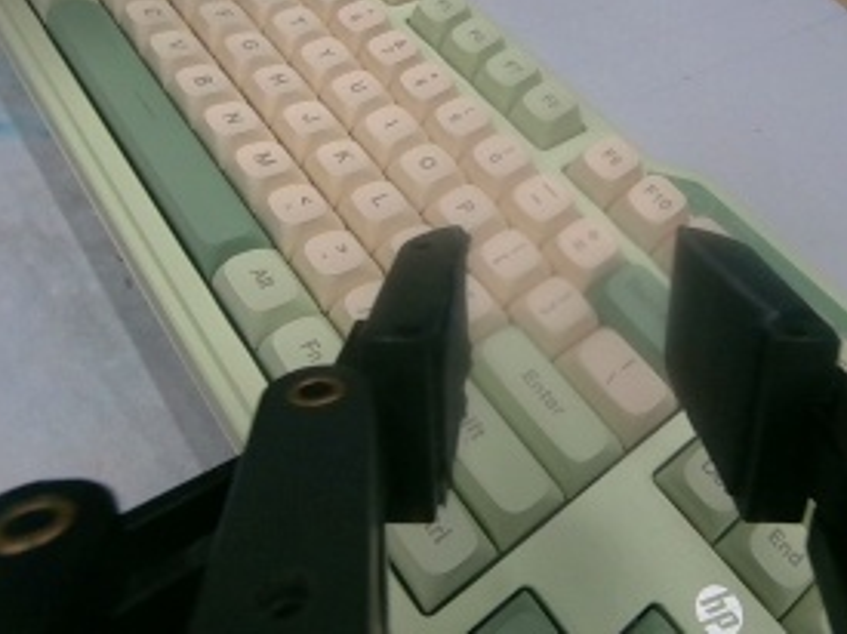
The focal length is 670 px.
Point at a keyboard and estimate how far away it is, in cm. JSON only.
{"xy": [303, 112], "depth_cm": 19.6}
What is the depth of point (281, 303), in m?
0.157
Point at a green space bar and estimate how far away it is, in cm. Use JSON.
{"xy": [201, 207], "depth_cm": 17.1}
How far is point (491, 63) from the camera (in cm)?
21.7
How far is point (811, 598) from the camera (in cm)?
13.8
